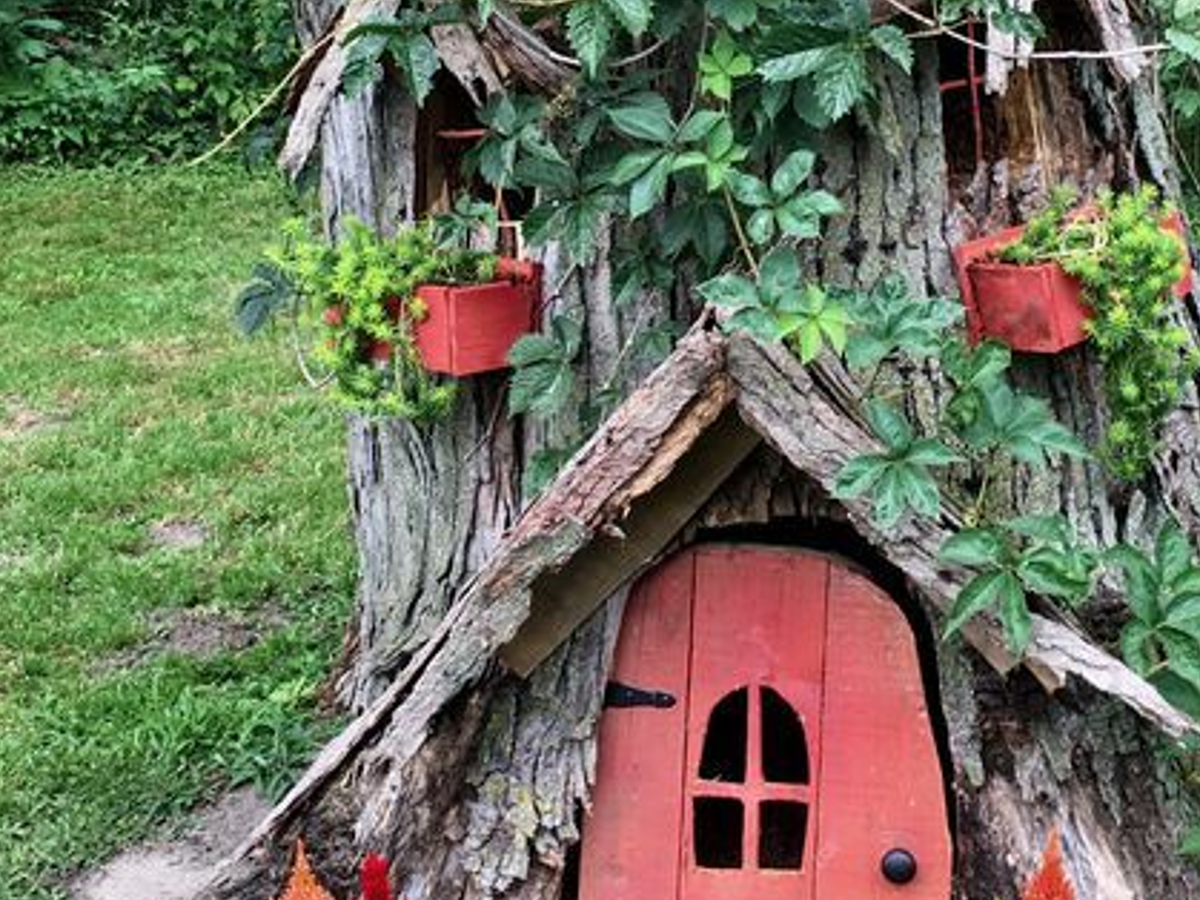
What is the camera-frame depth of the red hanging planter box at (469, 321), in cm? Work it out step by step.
Opposite edges: (412, 321), (538, 321)
True size across the line of sight ≈ 19.4 cm
Apparent size = 538 − 412 = 126 px
Focal length ≈ 1770 px
Distance = focal length × true size ÷ apparent size = 1770 × 19.4 ÷ 126 = 272.5 cm
